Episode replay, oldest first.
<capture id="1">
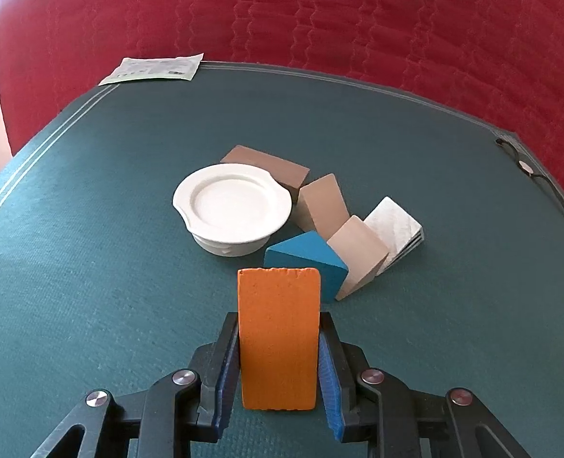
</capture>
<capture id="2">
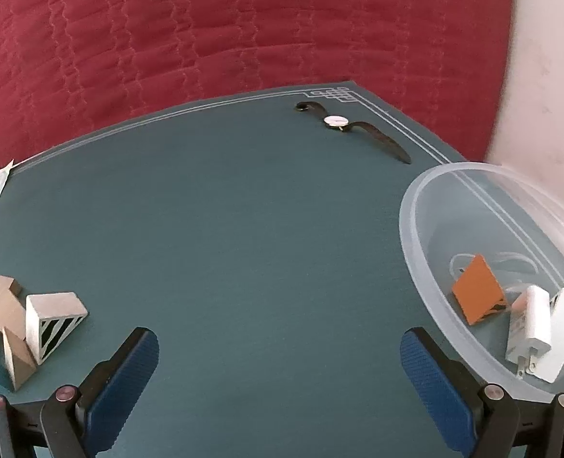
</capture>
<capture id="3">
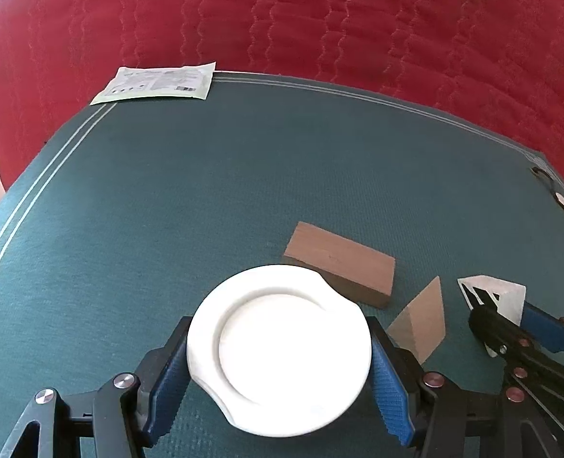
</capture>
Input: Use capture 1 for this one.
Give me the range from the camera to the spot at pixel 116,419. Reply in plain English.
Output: I'd estimate 6.0 cm.
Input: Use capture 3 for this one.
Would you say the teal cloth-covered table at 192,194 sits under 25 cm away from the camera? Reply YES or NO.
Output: YES
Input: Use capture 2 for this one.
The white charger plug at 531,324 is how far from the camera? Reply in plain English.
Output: About 12.1 cm from the camera.
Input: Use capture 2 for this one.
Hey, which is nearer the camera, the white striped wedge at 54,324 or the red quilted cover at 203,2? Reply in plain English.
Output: Closer: the white striped wedge
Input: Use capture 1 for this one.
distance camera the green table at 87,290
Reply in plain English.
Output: The depth is 13.4 cm.
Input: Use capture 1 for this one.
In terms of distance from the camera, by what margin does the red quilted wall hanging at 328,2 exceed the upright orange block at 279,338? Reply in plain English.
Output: Something like 26.8 cm.
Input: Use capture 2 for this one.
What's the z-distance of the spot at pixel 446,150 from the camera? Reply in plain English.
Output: It's about 31.2 cm away.
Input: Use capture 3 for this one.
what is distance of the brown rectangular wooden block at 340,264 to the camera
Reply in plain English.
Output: Close to 15.1 cm.
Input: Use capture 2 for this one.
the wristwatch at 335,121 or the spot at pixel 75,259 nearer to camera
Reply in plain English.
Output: I'd say the spot at pixel 75,259.
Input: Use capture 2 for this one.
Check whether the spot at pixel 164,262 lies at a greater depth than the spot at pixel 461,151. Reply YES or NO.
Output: NO
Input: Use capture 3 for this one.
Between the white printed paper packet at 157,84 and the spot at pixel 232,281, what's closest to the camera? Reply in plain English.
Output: That would be the spot at pixel 232,281.
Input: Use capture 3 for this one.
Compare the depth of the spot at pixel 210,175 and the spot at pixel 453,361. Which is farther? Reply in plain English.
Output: Probably the spot at pixel 210,175.
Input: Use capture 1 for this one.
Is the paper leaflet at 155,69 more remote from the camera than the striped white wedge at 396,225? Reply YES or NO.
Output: YES
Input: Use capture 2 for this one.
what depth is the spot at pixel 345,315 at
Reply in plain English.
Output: About 16.9 cm.
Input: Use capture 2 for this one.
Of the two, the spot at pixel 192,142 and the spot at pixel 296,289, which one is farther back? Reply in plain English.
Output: That would be the spot at pixel 192,142.
